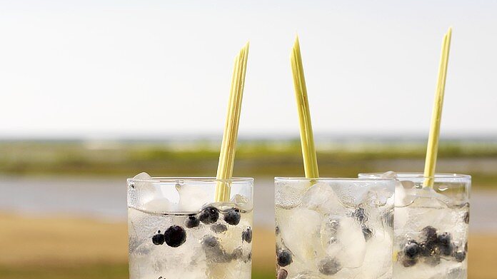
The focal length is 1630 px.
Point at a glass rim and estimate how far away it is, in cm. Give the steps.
Position in the image: (193, 180)
Opposite edges: (126, 181), (252, 180)
Size in the image = √((252 - 126)² + (181 - 180)²) = 126 px
True size ≈ 6.6 cm
Depth = focal length × true size / size in the image = 1630 × 6.6 / 126 = 85.4 cm
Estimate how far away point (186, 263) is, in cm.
84.3
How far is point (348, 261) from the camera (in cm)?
84.6
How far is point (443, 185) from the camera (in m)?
0.95
